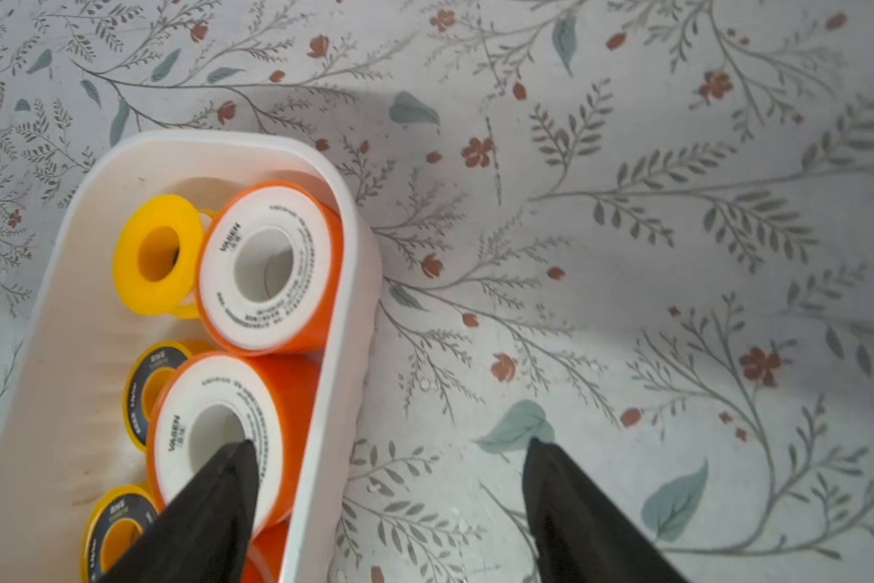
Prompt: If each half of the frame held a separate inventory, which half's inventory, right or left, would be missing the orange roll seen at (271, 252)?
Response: right

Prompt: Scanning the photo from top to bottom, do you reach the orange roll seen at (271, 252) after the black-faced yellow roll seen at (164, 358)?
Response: no

